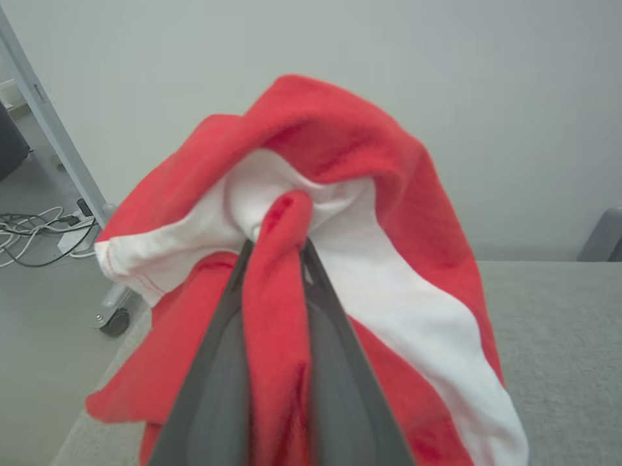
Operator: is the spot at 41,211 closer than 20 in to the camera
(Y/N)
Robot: N
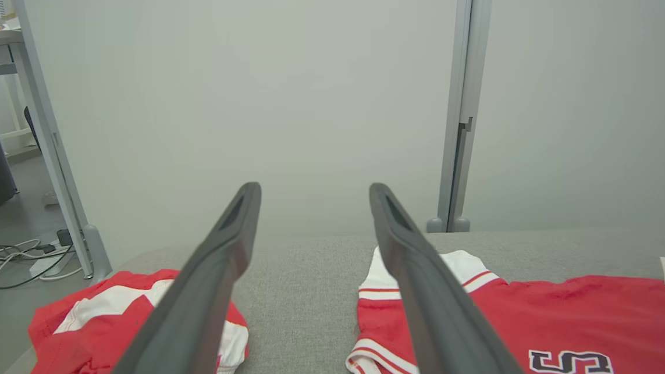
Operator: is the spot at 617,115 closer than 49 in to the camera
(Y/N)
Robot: Y
